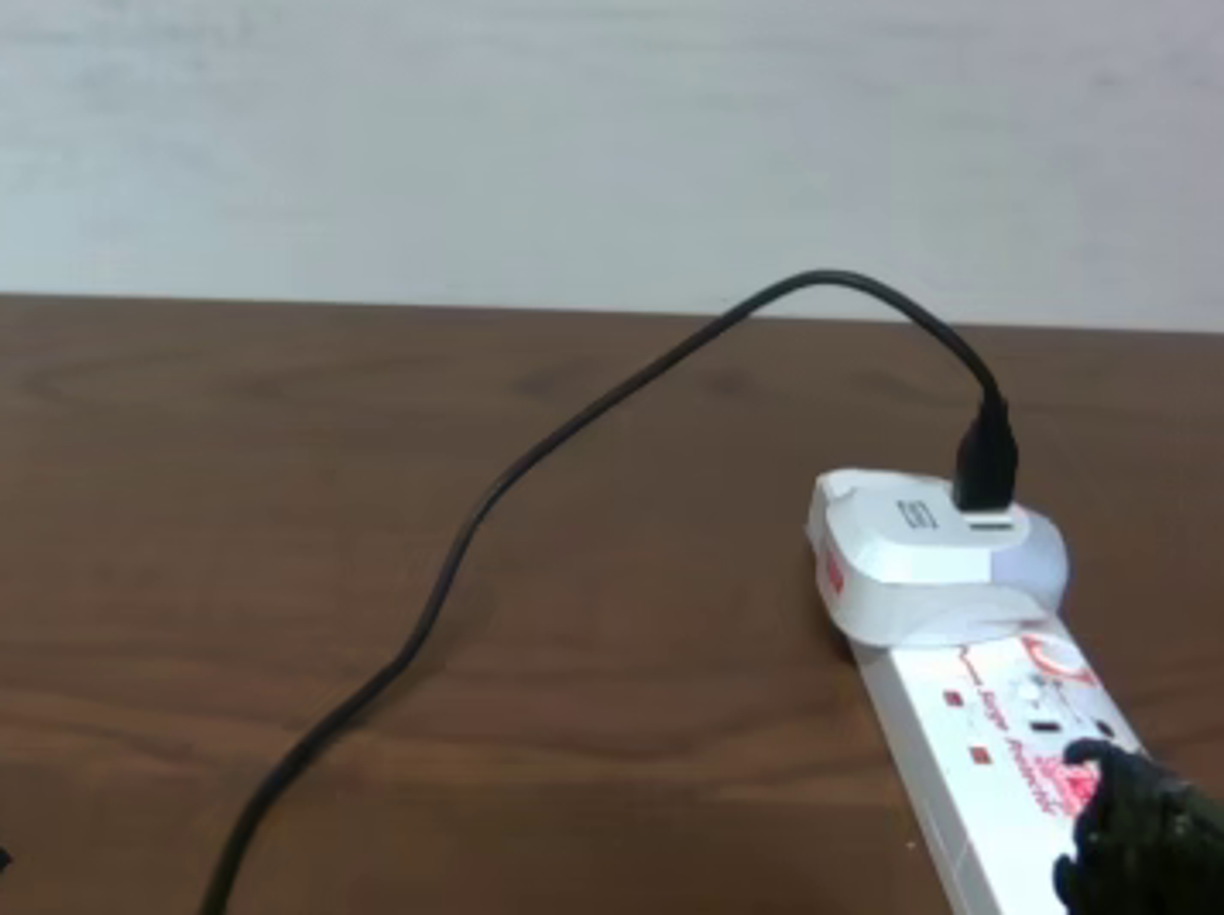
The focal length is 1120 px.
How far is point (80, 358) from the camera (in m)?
0.566
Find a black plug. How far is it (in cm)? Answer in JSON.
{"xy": [985, 481], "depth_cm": 34.0}
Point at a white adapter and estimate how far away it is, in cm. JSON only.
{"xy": [937, 574], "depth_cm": 33.1}
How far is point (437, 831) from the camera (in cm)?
30.7
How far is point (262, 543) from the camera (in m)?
0.424
